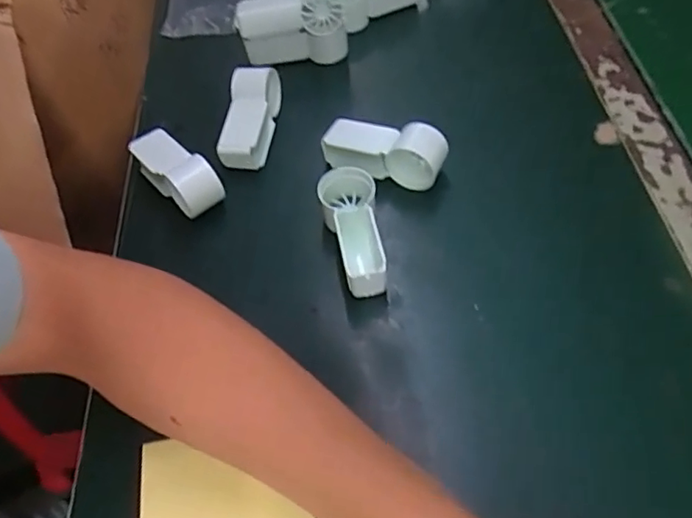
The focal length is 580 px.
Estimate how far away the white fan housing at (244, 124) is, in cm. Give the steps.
Opposite edges: (261, 67), (239, 169)
Actual span ≈ 8.8 cm
Span in pixels = √((261 - 239)² + (169 - 67)²) = 104 px
Distance = focal length · actual span / span in pixels = 580 · 8.8 / 104 = 49.1 cm
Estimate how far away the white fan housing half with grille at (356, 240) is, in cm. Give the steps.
Opposite edges: (343, 166), (362, 298)
Actual span ≈ 9.5 cm
Span in pixels = √((362 - 343)² + (298 - 166)²) = 133 px
Distance = focal length · actual span / span in pixels = 580 · 9.5 / 133 = 41.4 cm
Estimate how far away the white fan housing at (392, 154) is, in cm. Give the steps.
Opposite edges: (327, 130), (443, 163)
Actual span ≈ 9.4 cm
Span in pixels = √((443 - 327)² + (163 - 130)²) = 121 px
Distance = focal length · actual span / span in pixels = 580 · 9.4 / 121 = 45.1 cm
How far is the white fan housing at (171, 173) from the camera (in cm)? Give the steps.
Opposite edges: (141, 135), (212, 206)
Actual span ≈ 8.0 cm
Span in pixels = √((212 - 141)² + (206 - 135)²) = 100 px
Distance = focal length · actual span / span in pixels = 580 · 8.0 / 100 = 46.4 cm
